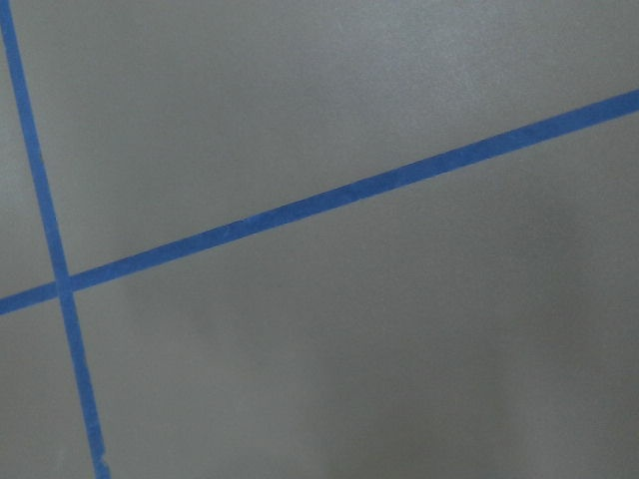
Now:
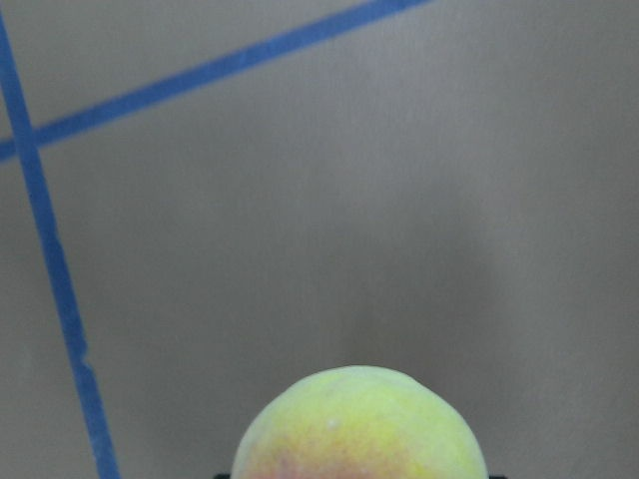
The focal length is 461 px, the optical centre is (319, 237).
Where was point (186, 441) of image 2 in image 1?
out of view
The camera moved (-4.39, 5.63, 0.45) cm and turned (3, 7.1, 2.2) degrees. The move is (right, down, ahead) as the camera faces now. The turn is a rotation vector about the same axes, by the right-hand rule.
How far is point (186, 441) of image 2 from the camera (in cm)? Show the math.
In image 1: out of view, so can't triangulate
Depth by eye ≈ 23.4 cm
